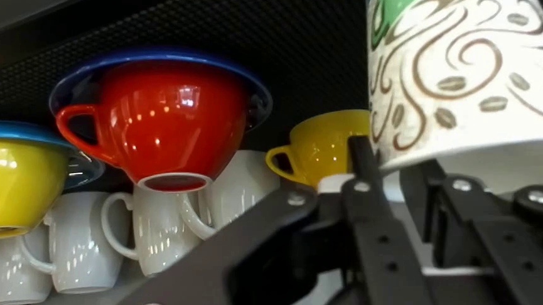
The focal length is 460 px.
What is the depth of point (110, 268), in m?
0.496
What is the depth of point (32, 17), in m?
0.229
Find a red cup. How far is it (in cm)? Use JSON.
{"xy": [167, 114], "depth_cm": 25.9}
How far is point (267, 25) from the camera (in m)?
0.256
